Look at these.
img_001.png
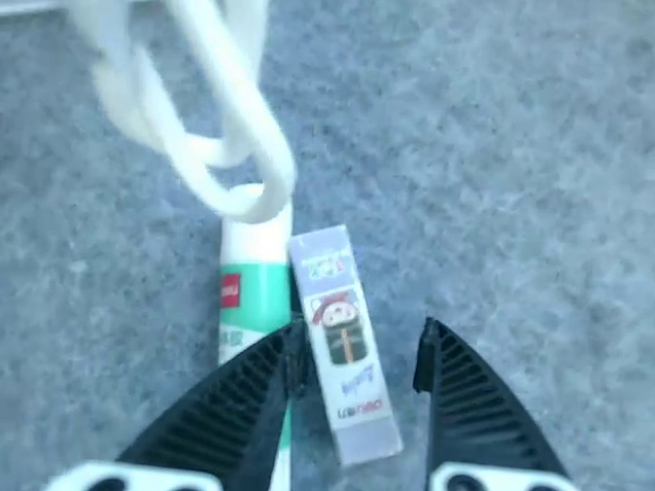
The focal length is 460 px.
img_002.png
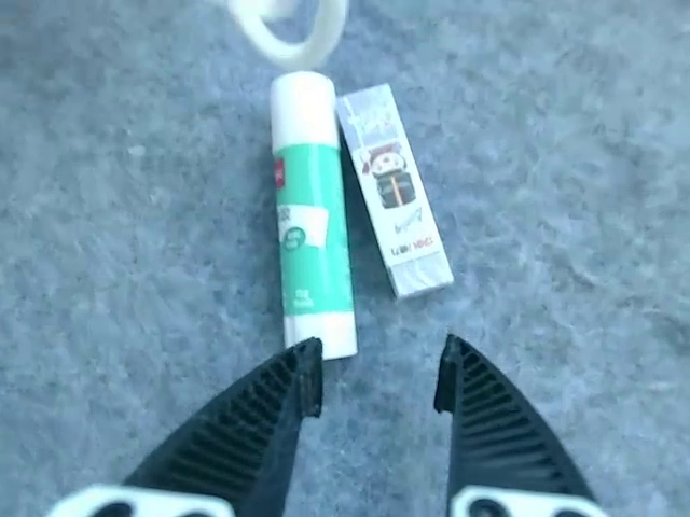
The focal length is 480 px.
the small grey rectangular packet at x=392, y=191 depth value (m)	0.133
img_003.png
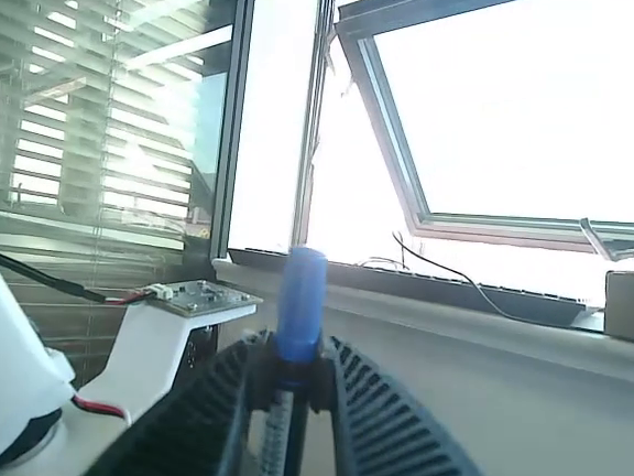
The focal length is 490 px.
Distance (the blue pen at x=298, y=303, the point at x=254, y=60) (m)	0.776
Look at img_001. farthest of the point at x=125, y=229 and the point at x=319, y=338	point at x=125, y=229
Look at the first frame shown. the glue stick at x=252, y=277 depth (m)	0.136
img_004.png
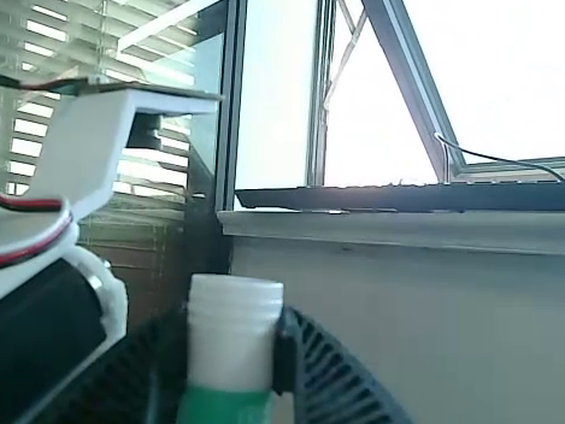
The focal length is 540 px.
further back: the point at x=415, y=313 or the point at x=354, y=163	point at x=354, y=163
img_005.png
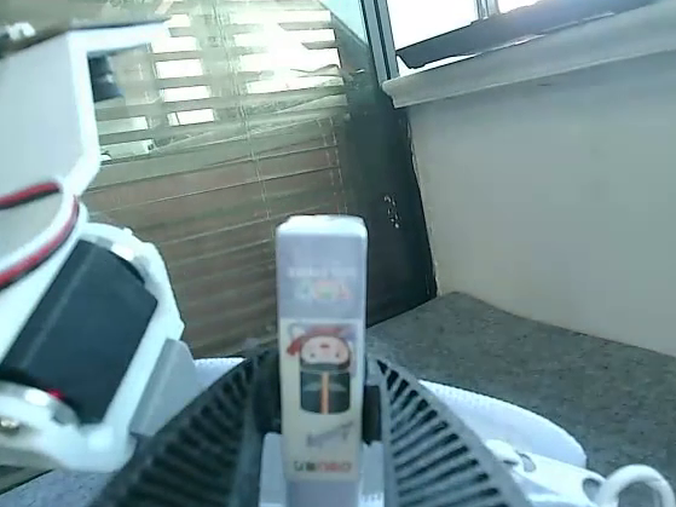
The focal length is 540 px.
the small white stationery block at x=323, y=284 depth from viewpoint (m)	0.105
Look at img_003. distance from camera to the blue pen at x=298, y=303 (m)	0.120
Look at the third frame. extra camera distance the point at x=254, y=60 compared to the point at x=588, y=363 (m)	0.432
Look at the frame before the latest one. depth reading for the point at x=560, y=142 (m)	0.888
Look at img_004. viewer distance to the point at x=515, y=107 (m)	0.912
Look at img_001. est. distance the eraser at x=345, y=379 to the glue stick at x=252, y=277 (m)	0.039
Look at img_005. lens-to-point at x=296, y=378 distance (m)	0.109
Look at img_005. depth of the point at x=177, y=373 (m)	0.135
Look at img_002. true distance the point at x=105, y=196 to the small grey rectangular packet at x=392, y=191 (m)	0.097
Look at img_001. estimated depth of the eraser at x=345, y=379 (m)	0.126
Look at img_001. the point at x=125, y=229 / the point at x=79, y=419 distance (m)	0.059
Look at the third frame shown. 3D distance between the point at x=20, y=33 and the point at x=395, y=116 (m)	0.651
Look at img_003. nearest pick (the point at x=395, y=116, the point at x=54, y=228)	point at x=54, y=228
